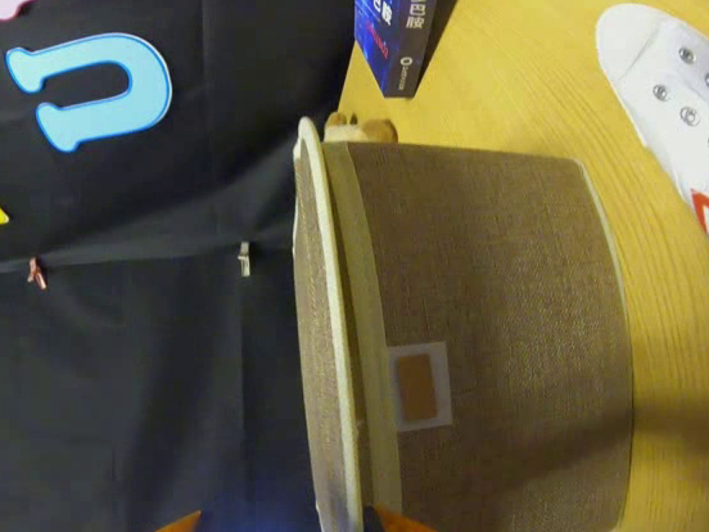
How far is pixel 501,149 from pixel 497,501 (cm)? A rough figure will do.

31 centimeters

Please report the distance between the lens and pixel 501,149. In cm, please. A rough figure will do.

35 centimeters

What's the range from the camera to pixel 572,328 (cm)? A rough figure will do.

20 centimeters

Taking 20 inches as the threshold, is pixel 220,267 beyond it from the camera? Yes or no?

yes

